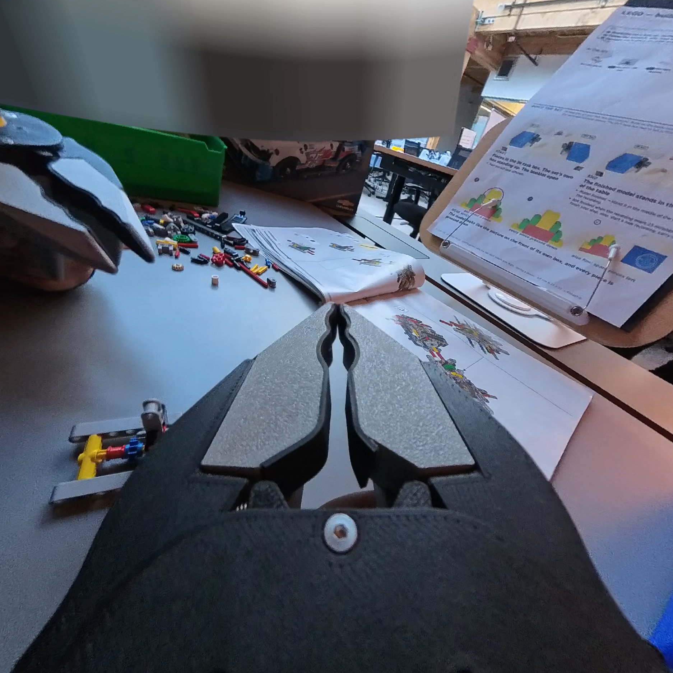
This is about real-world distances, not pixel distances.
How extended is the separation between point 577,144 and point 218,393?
543mm

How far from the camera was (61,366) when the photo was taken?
7.95 inches

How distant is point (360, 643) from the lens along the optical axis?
3.9cm

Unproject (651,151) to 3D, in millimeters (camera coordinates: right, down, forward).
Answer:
(377, -222, 343)

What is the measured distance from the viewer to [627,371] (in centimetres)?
41.5

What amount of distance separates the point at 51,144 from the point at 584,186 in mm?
547

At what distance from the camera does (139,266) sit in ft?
1.07

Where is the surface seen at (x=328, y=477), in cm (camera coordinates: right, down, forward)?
(-0.6, 8.9, 18.4)

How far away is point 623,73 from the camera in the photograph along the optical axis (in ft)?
1.27

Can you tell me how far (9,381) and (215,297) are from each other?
16.4 cm

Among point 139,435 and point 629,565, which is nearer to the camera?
point 139,435

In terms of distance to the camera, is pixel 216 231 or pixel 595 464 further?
pixel 216 231

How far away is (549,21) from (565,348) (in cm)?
760.4

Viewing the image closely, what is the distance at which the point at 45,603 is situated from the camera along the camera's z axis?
11.6 centimetres

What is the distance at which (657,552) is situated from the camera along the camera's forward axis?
0.20 metres

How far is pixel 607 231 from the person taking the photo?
34.9cm

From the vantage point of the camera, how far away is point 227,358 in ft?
0.81

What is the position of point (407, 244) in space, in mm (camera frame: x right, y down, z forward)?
(164, -215, 675)

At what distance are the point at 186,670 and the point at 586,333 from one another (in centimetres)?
44.3

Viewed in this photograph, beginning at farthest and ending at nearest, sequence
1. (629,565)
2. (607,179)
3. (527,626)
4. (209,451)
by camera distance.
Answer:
1. (607,179)
2. (629,565)
3. (209,451)
4. (527,626)

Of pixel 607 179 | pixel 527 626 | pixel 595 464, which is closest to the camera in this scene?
pixel 527 626

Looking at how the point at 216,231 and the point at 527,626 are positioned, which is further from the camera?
the point at 216,231

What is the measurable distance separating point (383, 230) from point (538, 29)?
7327 mm
